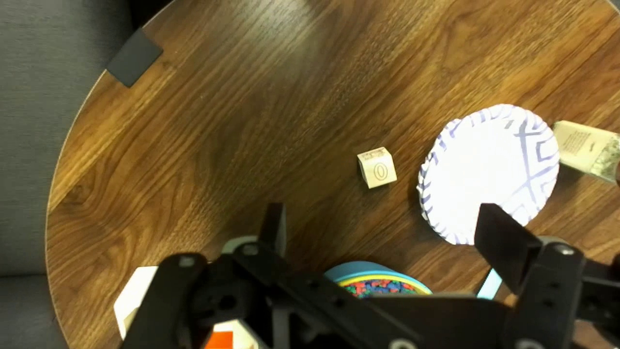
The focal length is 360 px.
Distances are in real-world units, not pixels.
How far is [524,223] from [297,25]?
1.046 feet

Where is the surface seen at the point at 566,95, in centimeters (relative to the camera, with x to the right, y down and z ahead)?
(27.4, -8.7, 38.3)

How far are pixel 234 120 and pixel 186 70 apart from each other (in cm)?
6.3

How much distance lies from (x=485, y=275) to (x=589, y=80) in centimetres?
25.2

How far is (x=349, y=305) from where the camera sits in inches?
3.30

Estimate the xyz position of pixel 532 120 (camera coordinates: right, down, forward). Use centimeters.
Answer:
(21.4, -5.3, 34.6)

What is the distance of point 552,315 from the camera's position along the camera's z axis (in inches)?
3.16

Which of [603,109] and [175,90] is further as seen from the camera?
[603,109]

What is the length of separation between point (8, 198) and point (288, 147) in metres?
1.039

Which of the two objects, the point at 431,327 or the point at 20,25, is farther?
the point at 20,25

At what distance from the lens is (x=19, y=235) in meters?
1.038

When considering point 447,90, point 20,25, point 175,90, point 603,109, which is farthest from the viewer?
point 20,25

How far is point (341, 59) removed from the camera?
0.346 m

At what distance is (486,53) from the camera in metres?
0.357

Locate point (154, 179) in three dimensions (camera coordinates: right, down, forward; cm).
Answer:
(-16.2, 0.3, 36.7)

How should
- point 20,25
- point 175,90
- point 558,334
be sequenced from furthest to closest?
point 20,25 → point 175,90 → point 558,334

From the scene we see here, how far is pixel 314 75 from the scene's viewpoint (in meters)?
0.348

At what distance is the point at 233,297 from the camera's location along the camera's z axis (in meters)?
0.115

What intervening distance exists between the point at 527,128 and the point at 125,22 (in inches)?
36.89

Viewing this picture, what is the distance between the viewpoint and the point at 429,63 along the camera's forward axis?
35.5cm

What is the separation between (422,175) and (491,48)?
0.145 meters

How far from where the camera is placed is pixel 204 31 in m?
0.325
